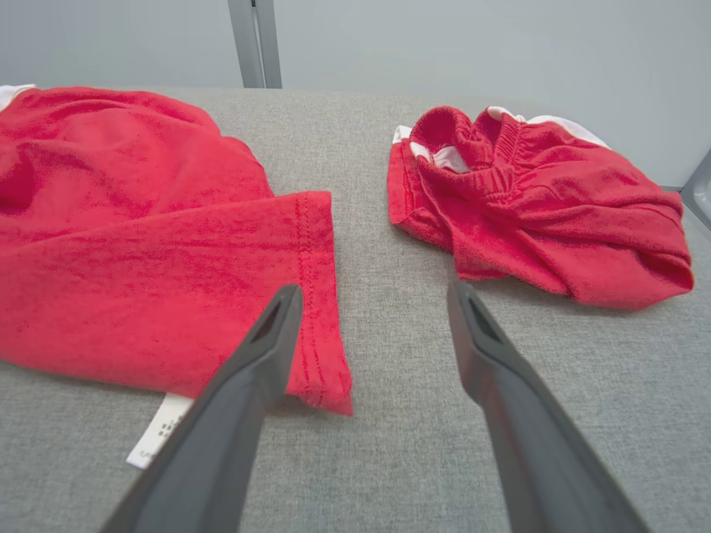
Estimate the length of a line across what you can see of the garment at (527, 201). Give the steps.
Physical span: about 17.9 cm
Opposite edges: (388, 172), (684, 234)
Apparent span = sqrt((684 - 388)^2 + (234 - 172)^2) = 302 px
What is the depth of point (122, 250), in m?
0.158
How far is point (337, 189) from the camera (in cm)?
25.0
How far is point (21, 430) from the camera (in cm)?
14.1
